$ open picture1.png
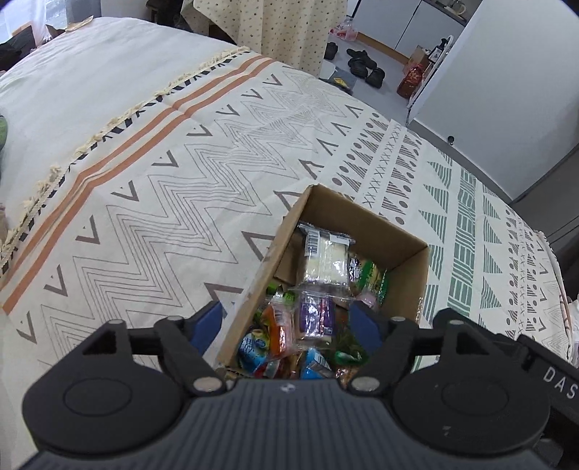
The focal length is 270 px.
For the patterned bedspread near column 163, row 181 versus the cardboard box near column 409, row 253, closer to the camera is the cardboard box.
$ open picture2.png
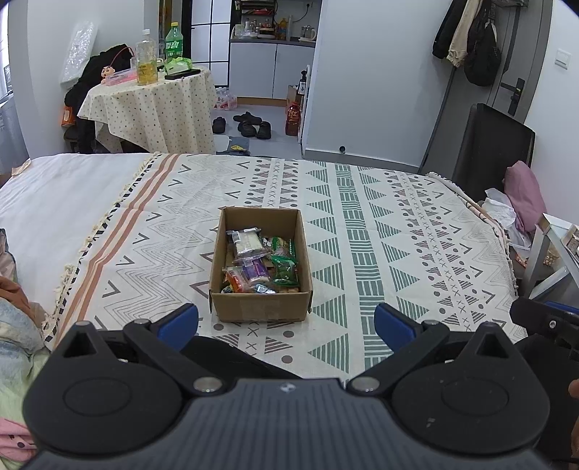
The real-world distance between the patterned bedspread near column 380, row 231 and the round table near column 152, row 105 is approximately 87.0 cm.
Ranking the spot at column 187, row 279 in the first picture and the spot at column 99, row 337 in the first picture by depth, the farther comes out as the spot at column 187, row 279 in the first picture.
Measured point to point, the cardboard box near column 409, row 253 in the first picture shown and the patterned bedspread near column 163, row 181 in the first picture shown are 33.6 cm apart.
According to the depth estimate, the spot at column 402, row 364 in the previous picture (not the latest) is 6.7 cm from the camera.
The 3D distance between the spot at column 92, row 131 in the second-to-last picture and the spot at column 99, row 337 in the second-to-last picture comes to 45.1 cm.
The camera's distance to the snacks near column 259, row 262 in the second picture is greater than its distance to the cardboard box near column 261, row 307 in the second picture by 8.4 cm.
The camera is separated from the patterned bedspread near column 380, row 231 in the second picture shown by 65.4 cm.
